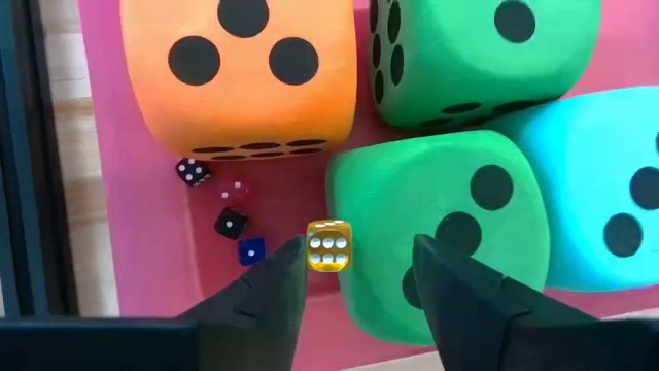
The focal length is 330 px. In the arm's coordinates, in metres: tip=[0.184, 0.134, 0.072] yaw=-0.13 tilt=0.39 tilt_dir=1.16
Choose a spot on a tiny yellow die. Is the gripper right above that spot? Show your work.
Tiny yellow die: pixel (328, 247)
Going straight down, the gripper lands at: (359, 243)
Gap right in the picture ≈ -0.011 m
Gap up in the picture ≈ 0.000 m
Picture right, in the arm's axes = (cos(yaw), sin(yaw)) = (cos(-0.13), sin(-0.13)) = (0.992, -0.130)
Picture up, in the arm's axes = (-sin(yaw), cos(yaw)) = (0.130, 0.992)
Move = gap right × picture right + gap up × picture up = -0.011 × (0.992, -0.130) + 0.000 × (0.130, 0.992) = (-0.011, 0.001) m
Goal = tip + move = (0.184, 0.134) + (-0.011, 0.001) = (0.173, 0.135) m
Distance to move = √((-0.011)² + 0.001²) = 0.011 m
Lined up (within 0.02 m)? 0.011 < 0.02, so yes
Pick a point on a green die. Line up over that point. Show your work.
Green die: pixel (443, 223)
Going straight down, the gripper lands at: (359, 243)
Gap right in the picture ≈ 0.030 m
Gap up in the picture ≈ 0.007 m
Picture right, in the arm's axes = (cos(yaw), sin(yaw)) = (cos(-0.13), sin(-0.13)) = (0.992, -0.130)
Picture up, in the arm's axes = (-sin(yaw), cos(yaw)) = (0.130, 0.992)
Move = gap right × picture right + gap up × picture up = 0.030 × (0.992, -0.130) + 0.007 × (0.130, 0.992) = (0.031, 0.003) m
Goal = tip + move = (0.184, 0.134) + (0.031, 0.003) = (0.215, 0.137) m
Distance to move = √(0.031² + 0.003²) = 0.031 m
Already lined up (within 0.02 m)? 0.031 ≥ 0.02, so no
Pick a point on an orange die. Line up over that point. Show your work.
Orange die: pixel (242, 71)
Going straight down, the gripper lands at: (359, 243)
Gap right in the picture ≈ -0.039 m
Gap up in the picture ≈ 0.057 m
Picture right, in the arm's axes = (cos(yaw), sin(yaw)) = (cos(-0.13), sin(-0.13)) = (0.992, -0.130)
Picture up, in the arm's axes = (-sin(yaw), cos(yaw)) = (0.130, 0.992)
Move = gap right × picture right + gap up × picture up = -0.039 × (0.992, -0.130) + 0.057 × (0.130, 0.992) = (-0.031, 0.062) m
Goal = tip + move = (0.184, 0.134) + (-0.031, 0.062) = (0.153, 0.196) m
Distance to move = √((-0.031)² + 0.062²) = 0.069 m
Already lined up (within 0.02 m)? 0.069 ≥ 0.02, so no
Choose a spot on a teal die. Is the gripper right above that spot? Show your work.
Teal die: pixel (603, 196)
Going straight down, the gripper lands at: (359, 243)
Gap right in the picture ≈ 0.095 m
Gap up in the picture ≈ 0.016 m
Picture right, in the arm's axes = (cos(yaw), sin(yaw)) = (cos(-0.13), sin(-0.13)) = (0.992, -0.130)
Picture up, in the arm's axes = (-sin(yaw), cos(yaw)) = (0.130, 0.992)
Move = gap right × picture right + gap up × picture up = 0.095 × (0.992, -0.130) + 0.016 × (0.130, 0.992) = (0.096, 0.004) m
Goal = tip + move = (0.184, 0.134) + (0.096, 0.004) = (0.280, 0.138) m
Distance to move = √(0.096² + 0.004²) = 0.096 m
Lined up (within 0.02 m)? 0.096 ≥ 0.02, so no
